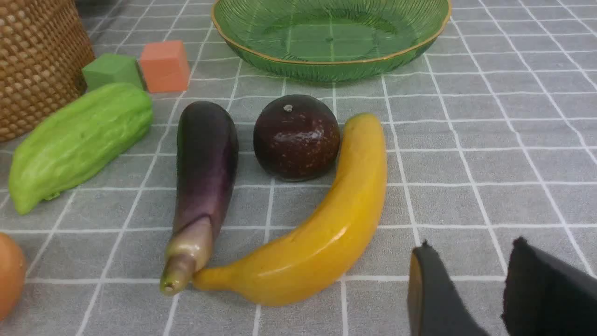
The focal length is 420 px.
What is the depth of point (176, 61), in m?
0.41
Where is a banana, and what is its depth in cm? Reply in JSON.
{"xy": [321, 228], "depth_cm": 23.7}
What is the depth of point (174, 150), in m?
0.36
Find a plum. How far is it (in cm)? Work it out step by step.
Position in the image: (296, 138)
Edges: (253, 137), (340, 137)
Size in the image = 340 - 253 = 87 px
Actual size ≈ 6.5 cm
Distance from the camera = focal length × actual size / size in the image = 420 × 6.5 / 87 = 31.4 cm
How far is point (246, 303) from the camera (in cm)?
25.3
